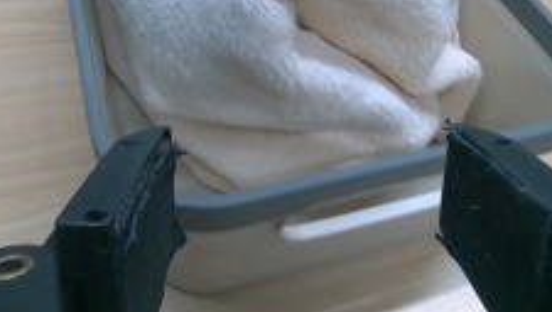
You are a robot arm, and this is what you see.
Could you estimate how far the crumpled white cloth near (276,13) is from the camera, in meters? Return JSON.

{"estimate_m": 0.167}

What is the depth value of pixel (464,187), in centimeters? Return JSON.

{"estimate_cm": 9.5}

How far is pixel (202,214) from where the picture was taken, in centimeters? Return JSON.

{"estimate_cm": 15.6}

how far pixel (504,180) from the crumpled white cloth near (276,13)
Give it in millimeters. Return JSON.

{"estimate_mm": 103}

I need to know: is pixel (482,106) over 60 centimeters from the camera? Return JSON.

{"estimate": false}

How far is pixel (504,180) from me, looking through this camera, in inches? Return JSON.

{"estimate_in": 3.3}

